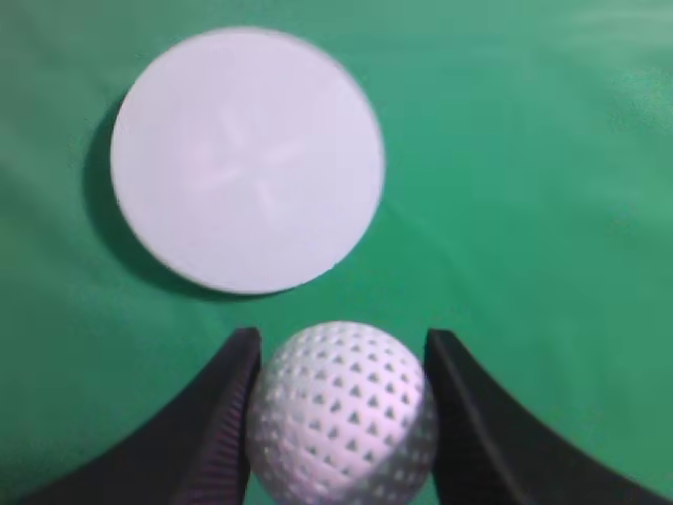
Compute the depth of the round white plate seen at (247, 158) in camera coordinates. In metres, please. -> About 0.233 metres
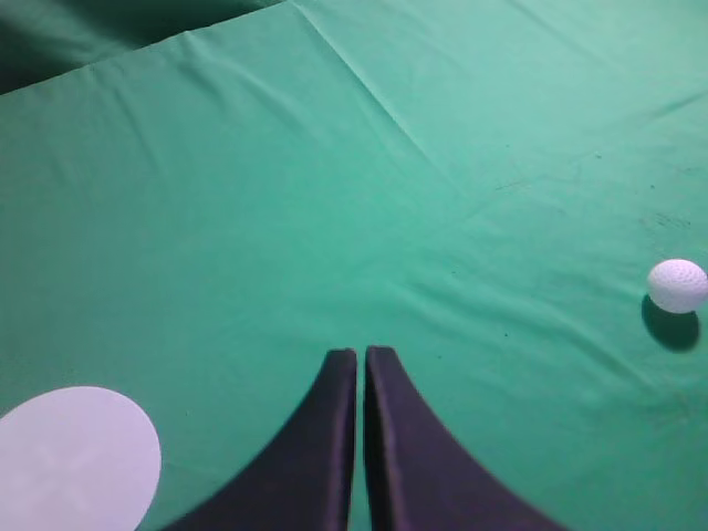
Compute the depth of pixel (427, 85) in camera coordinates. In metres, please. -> About 0.561 metres
